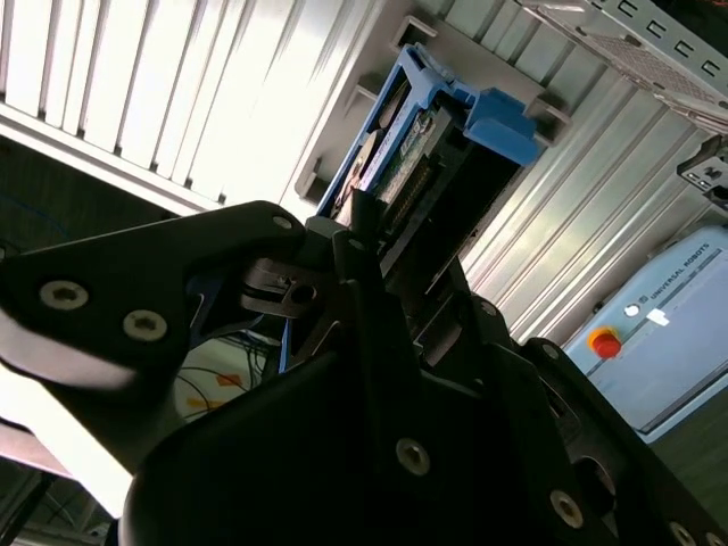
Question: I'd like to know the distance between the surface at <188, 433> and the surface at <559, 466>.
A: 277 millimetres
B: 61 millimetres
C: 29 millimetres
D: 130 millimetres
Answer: B

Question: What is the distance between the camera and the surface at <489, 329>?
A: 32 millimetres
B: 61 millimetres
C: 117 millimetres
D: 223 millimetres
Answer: C

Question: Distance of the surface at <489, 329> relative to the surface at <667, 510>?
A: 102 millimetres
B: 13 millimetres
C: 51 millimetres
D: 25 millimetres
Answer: C

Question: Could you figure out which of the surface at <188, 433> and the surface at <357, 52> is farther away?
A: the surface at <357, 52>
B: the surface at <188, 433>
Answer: A

